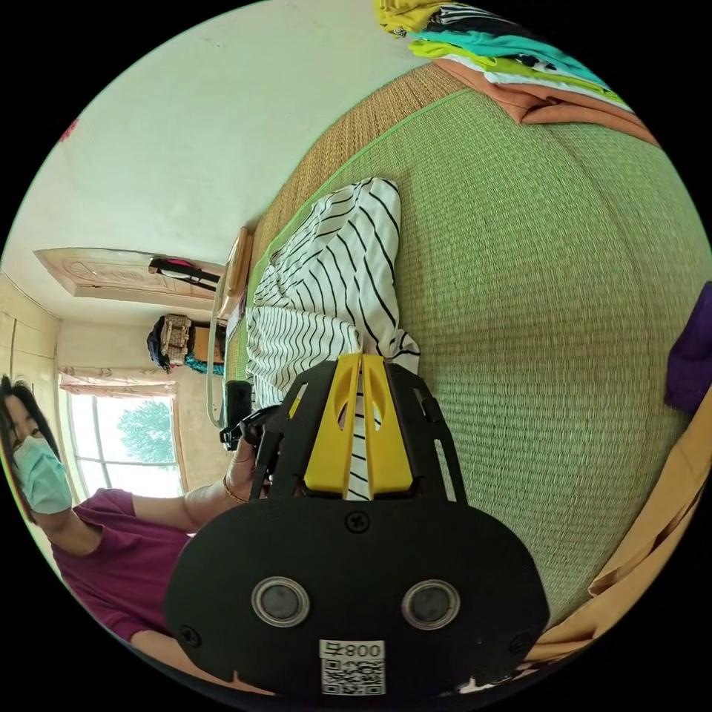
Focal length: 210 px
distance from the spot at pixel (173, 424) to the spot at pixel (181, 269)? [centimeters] My estimate is 273 cm.
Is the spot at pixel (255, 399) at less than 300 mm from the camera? No.
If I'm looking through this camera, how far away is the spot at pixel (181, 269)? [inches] Depth: 41 in.
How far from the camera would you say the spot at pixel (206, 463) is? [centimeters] Maybe 266 cm.
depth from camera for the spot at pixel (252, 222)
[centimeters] Roughly 82 cm from the viewpoint.
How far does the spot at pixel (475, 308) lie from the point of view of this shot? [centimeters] Somewhere near 16 cm.
